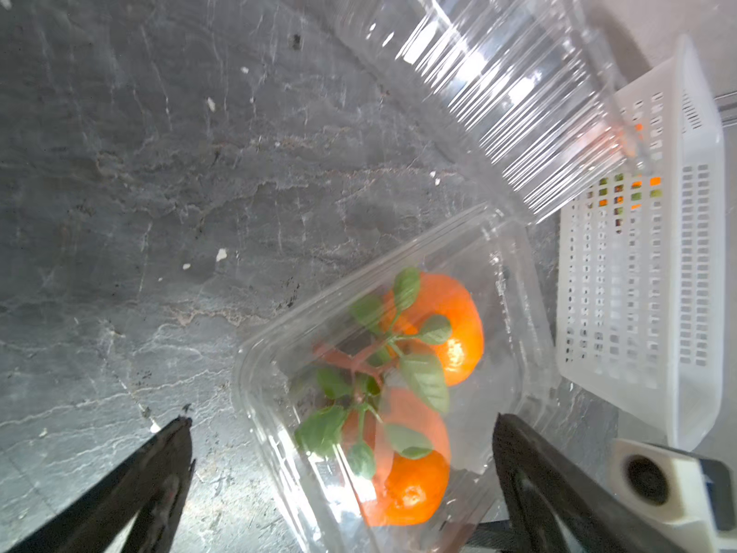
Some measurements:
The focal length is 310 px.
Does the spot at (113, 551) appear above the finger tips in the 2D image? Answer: No.
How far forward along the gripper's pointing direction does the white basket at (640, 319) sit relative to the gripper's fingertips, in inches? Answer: 6.4 inches.
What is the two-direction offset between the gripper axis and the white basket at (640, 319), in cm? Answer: Right by 26.4 centimeters / down by 7.8 centimeters.
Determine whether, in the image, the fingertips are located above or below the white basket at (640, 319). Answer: Below.
